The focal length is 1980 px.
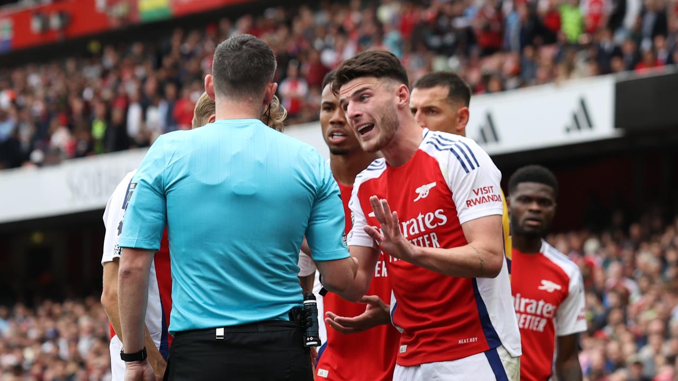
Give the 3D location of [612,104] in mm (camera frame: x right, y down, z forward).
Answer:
(4175, -1313, 30172)

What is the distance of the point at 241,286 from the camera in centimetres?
727

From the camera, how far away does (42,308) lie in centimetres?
4547

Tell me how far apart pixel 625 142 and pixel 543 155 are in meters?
1.81

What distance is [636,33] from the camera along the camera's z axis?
30078 millimetres

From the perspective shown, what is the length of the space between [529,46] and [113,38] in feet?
99.5

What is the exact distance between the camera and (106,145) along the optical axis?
4553 centimetres

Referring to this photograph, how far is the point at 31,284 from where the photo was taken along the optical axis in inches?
2392

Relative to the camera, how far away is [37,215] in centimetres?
4769

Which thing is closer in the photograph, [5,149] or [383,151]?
[383,151]

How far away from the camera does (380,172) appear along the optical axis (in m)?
9.55

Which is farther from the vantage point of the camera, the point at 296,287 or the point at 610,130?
the point at 610,130

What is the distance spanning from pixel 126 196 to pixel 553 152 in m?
27.2

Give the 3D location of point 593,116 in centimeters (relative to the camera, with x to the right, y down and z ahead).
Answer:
(394, -115, 3064)

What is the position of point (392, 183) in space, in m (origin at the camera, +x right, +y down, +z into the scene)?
(0.25, -0.03, 9.23)

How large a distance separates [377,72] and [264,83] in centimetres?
158

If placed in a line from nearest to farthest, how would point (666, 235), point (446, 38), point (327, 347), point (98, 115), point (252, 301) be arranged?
point (252, 301), point (327, 347), point (666, 235), point (446, 38), point (98, 115)

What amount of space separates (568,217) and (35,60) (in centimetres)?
2849

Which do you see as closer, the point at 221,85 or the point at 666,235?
the point at 221,85

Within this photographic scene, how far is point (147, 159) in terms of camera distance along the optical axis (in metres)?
7.29

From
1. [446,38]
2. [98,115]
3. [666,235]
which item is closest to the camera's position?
[666,235]

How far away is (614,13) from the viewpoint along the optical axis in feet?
105

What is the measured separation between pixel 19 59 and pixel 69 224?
972 centimetres
